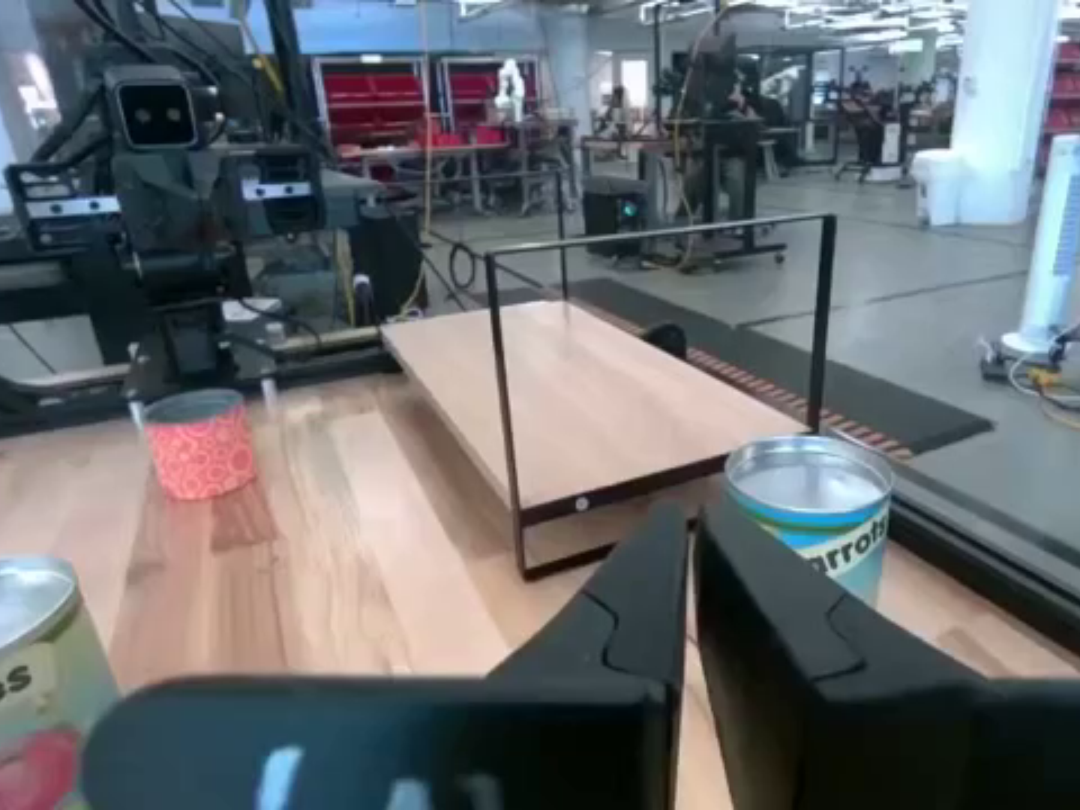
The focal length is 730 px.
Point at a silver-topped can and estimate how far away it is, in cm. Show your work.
Pixel: (808, 482)
Opposite edges: (749, 443), (886, 538)
Size in pixels = √((886 − 749)² + (538 − 443)²) = 167 px
Physical size ≈ 6.7 cm
Depth = focal length × physical size ÷ size in pixels = 730 × 6.7 ÷ 167 = 29.3 cm
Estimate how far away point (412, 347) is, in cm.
65.9
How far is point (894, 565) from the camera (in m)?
0.401
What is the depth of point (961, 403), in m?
2.818
